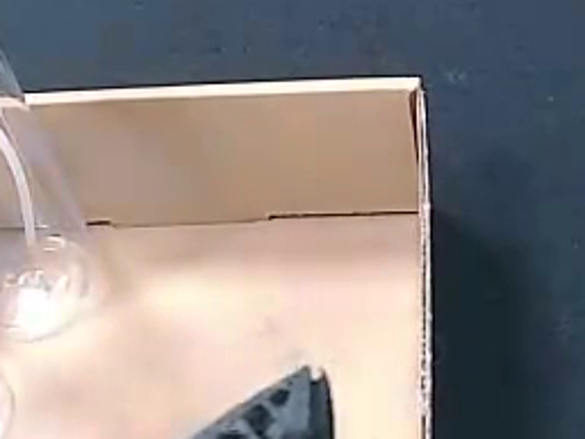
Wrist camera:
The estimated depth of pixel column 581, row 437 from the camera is 25 cm.
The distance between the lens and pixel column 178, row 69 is 36 cm.
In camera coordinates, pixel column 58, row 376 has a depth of 28 cm.
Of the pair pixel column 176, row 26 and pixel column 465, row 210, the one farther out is pixel column 176, row 26.
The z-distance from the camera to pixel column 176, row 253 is 30 cm.
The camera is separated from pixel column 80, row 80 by 36 cm.
